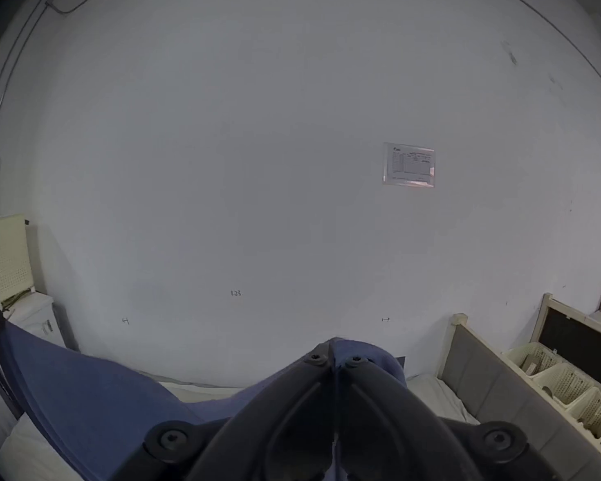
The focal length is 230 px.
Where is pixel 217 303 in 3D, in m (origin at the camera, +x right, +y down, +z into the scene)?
(-0.343, 0.253, 0.897)

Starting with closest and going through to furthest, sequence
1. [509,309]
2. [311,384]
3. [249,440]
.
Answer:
[249,440] → [311,384] → [509,309]

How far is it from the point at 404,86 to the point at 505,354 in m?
1.61

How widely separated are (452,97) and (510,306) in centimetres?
114.3

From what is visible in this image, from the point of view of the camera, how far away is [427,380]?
83.8 centimetres

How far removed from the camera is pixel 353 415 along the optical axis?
7.0cm

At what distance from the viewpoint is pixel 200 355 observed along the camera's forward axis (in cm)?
93.7

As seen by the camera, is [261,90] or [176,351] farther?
[176,351]

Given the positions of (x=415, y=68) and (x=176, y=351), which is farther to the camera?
(x=176, y=351)

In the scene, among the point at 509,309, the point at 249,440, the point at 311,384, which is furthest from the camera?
the point at 509,309

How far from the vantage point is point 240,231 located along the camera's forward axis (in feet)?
2.80

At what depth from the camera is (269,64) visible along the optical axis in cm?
75.1

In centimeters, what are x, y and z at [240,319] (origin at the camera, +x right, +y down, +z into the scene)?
(-25.2, 32.0, 90.6)

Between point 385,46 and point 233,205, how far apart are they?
3.040 ft

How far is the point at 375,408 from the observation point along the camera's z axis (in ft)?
0.19

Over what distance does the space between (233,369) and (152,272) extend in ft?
1.83

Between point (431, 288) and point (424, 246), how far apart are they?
0.643 ft

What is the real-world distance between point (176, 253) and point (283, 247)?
0.45 meters

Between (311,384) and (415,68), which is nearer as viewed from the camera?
(311,384)

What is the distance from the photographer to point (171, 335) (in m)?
0.93

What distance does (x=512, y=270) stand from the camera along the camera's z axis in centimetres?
85.4

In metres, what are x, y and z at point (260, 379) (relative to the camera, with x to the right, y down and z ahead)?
(-0.203, 0.636, 0.947)

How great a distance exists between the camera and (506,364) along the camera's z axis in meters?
0.48
